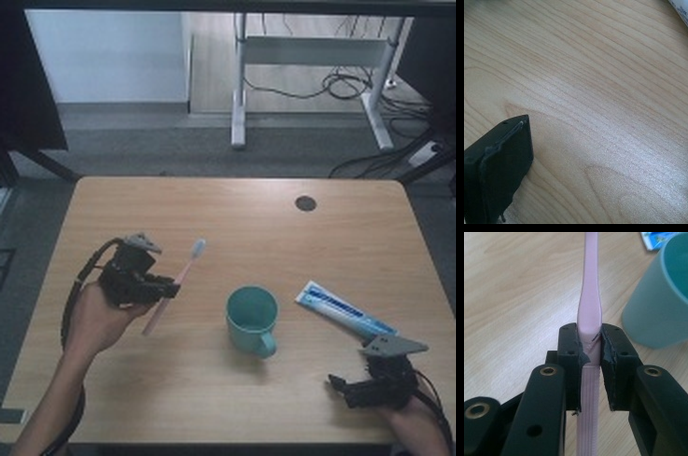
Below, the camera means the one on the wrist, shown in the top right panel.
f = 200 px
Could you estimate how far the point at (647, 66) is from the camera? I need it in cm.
12.0 cm.
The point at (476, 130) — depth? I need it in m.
0.115 m.
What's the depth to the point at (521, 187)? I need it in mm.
98 mm.
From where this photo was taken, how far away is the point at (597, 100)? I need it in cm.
11.3 cm.
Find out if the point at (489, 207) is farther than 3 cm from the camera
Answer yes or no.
Yes.
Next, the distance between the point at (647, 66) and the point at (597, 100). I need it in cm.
3.8 cm.
